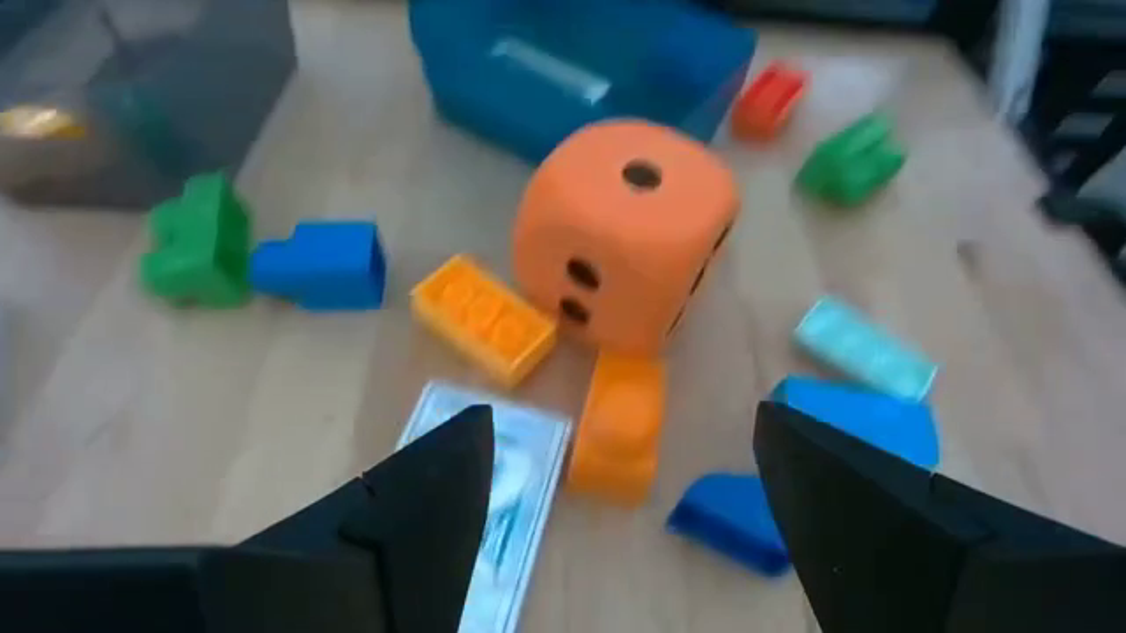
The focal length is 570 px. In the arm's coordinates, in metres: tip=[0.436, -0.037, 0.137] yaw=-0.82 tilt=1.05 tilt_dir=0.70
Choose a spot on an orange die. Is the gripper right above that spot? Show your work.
Orange die: at (627, 213)
Where the gripper would land: (562, 606)
Offset right in the picture: about 0.018 m
Offset up in the picture: about 0.120 m
Picture right, in the arm's axes = (cos(yaw), sin(yaw)) = (cos(-0.82), sin(-0.82)) = (0.682, -0.731)
Picture up, in the arm's axes = (-sin(yaw), cos(yaw)) = (0.731, 0.682)
Move = offset right * picture right + offset up * picture up = 0.018 * (0.682, -0.731) + 0.120 * (0.731, 0.682) = (0.100, 0.069) m
Goal = tip + move = (0.436, -0.037) + (0.100, 0.069) = (0.536, 0.032) m
Length of the move = sqrt(0.100^2 + 0.069^2) = 0.121 m
Lined up (within 0.02 m)? 0.121 >= 0.02, so no
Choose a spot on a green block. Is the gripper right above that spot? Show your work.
Green block: at (197, 261)
Where the gripper would land: (562, 606)
Offset right in the picture: about -0.171 m
Offset up in the picture: about 0.131 m
Picture right, in the arm's axes = (cos(yaw), sin(yaw)) = (cos(-0.82), sin(-0.82)) = (0.682, -0.731)
Picture up, in the arm's axes = (-sin(yaw), cos(yaw)) = (0.731, 0.682)
Move = offset right * picture right + offset up * picture up = -0.171 * (0.682, -0.731) + 0.131 * (0.731, 0.682) = (-0.021, 0.214) m
Goal = tip + move = (0.436, -0.037) + (-0.021, 0.214) = (0.415, 0.177) m
Length of the move = sqrt((-0.021)^2 + 0.214^2) = 0.215 m
Lined up (within 0.02 m)? 0.215 >= 0.02, so no
